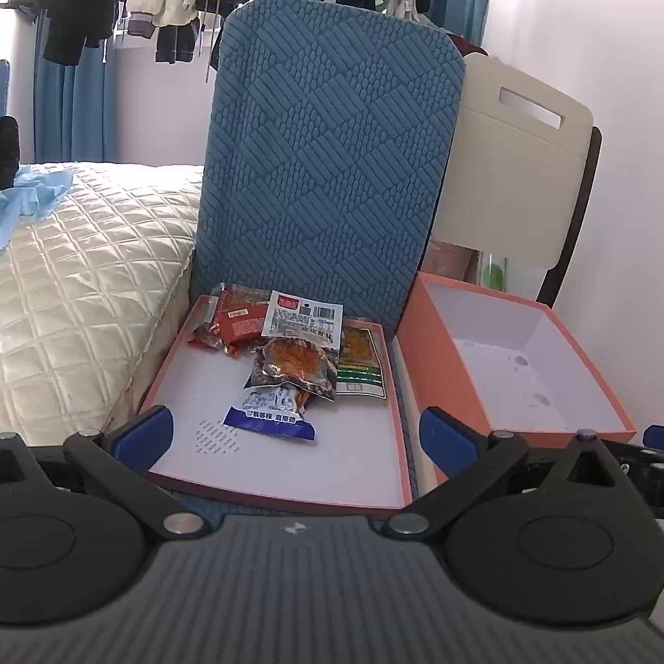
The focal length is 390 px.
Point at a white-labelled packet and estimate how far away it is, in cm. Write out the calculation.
Pixel: (303, 319)
Endpoints: (266, 313), (341, 328)
Apparent size = √((341 - 266)² + (328 - 313)²) = 76 px
Real size ≈ 11.8 cm
Depth = focal length · real size / apparent size = 390 · 11.8 / 76 = 60.6 cm
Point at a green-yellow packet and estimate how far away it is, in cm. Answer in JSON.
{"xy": [362, 363], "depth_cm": 57.5}
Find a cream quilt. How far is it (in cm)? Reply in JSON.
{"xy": [58, 286], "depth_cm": 42.0}
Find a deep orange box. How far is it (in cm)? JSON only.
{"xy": [467, 378], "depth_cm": 41.6}
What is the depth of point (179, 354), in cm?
55.7
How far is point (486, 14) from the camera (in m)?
1.18
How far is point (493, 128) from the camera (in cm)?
53.6
